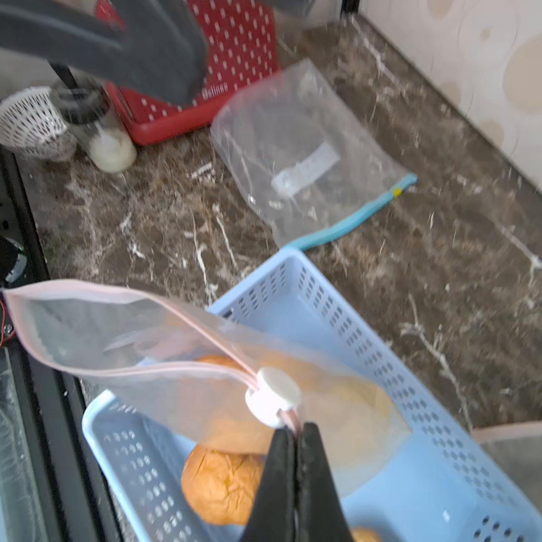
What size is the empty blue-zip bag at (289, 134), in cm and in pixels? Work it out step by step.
Physical size ≈ 27.7 cm
Opposite edges: (252, 85), (357, 225)
Size in the image = √((357 − 252)² + (225 − 85)²) = 175 px
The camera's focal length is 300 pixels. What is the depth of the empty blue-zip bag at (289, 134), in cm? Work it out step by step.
Depth = focal length × physical size ÷ size in the image = 300 × 27.7 ÷ 175 = 47.5 cm
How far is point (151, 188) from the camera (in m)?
0.461
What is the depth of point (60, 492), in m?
0.316
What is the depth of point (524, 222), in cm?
47.8
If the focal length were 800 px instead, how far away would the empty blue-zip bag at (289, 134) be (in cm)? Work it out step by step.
Depth = focal length × physical size ÷ size in the image = 800 × 27.7 ÷ 175 = 126.6 cm
